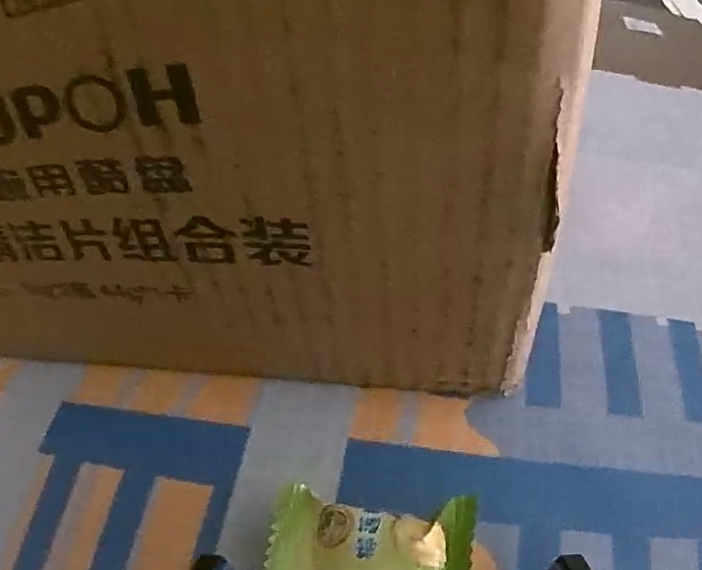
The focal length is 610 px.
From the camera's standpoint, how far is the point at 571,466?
0.441 feet

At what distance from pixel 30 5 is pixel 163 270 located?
6.5cm

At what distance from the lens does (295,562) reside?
0.113 m

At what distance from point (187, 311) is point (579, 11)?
104mm

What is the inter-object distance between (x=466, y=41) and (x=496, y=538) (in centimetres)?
10.1

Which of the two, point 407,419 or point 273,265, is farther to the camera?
point 407,419

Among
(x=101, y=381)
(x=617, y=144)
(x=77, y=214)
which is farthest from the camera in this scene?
(x=617, y=144)

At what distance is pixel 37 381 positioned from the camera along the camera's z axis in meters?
0.167

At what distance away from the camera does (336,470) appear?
0.457ft

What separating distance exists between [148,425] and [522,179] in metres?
0.113

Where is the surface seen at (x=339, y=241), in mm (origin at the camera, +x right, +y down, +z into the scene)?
(-2, -8, 115)

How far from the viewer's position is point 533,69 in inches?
3.24

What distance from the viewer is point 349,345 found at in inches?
5.49

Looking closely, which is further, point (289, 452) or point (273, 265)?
point (289, 452)

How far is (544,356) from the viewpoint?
0.159 metres

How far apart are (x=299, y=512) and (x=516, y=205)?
0.076 meters

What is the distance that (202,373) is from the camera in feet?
0.534

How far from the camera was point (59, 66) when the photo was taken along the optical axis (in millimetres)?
92

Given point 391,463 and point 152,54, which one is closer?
point 152,54

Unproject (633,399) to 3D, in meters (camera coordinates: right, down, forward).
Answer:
(0.075, 0.028, 0.147)

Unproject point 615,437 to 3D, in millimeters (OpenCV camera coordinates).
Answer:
(67, 37, 139)

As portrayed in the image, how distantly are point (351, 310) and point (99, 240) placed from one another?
57 mm

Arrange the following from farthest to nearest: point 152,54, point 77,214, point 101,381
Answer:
point 101,381, point 77,214, point 152,54
